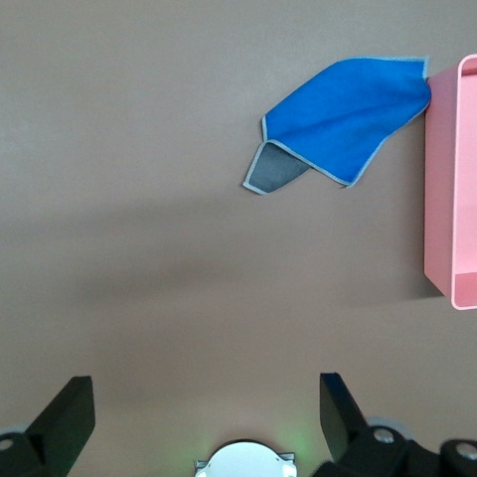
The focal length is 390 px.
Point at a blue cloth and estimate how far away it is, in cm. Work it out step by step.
Position in the image: (334, 123)
Endpoints: (266, 193), (401, 57)
Apparent size = √((401 - 266)² + (193 - 57)²) = 192 px
Actual size ≈ 26.4 cm
Depth = focal length × actual size / apparent size = 390 × 26.4 / 192 = 53.6 cm
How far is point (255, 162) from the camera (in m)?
0.558
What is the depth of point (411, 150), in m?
0.560
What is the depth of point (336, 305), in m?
0.626
